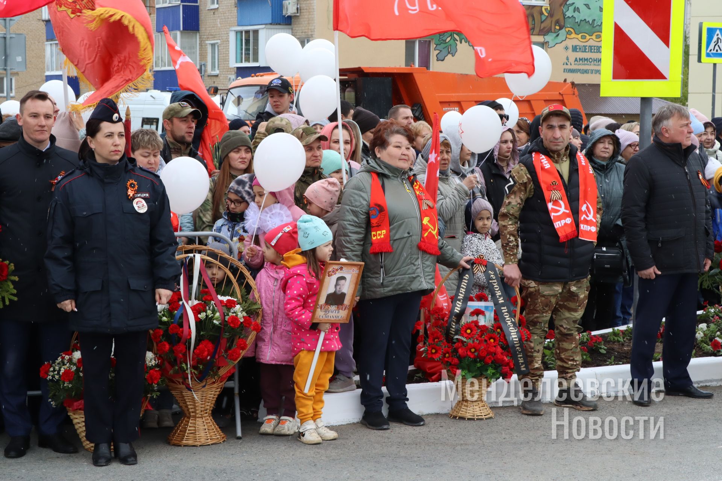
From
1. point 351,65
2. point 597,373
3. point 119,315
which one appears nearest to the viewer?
point 119,315

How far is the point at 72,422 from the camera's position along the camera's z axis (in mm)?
6219

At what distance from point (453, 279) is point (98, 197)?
3357mm

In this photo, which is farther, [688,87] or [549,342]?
[688,87]

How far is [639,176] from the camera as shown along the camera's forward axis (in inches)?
277

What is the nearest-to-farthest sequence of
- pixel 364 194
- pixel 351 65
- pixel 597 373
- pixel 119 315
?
pixel 119 315 < pixel 364 194 < pixel 597 373 < pixel 351 65

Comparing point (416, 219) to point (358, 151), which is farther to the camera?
point (358, 151)

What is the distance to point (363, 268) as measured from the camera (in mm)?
6371

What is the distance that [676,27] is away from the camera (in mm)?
7250

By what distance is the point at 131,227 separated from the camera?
5430 millimetres

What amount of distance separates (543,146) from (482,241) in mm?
1186

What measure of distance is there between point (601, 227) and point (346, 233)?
12.6 ft

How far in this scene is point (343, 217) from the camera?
249 inches

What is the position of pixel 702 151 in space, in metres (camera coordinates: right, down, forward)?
(4.17, -1.09, 10.92)

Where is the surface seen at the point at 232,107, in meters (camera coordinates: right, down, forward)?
(-2.70, -2.81, 18.84)

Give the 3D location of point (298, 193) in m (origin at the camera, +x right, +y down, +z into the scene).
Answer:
(-0.50, -0.38, 7.20)

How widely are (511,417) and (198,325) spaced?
2.50m

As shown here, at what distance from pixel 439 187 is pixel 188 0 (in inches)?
1261

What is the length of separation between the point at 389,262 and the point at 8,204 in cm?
255

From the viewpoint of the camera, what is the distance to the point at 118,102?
6.36 metres

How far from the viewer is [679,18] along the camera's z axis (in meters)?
7.26

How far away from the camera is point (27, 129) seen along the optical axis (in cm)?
570
